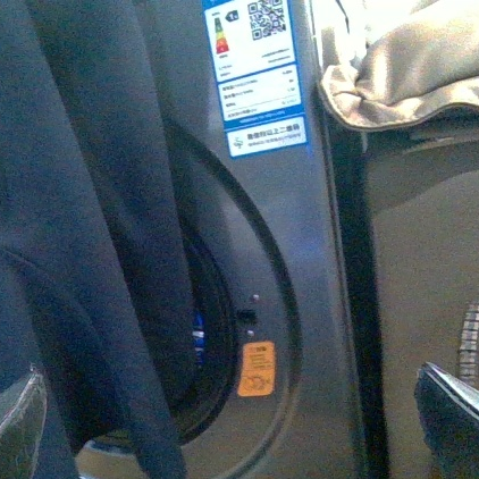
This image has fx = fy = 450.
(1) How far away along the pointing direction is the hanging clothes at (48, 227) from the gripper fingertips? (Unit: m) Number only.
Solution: 0.220
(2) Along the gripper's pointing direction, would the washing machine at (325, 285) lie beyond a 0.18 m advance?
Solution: yep
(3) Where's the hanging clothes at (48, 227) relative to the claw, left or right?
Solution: left
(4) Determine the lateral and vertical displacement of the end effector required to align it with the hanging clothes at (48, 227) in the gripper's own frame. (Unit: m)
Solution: left: 0.105 / down: 0.060
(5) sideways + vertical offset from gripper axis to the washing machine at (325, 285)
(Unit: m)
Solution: right: 0.113 / down: 0.131
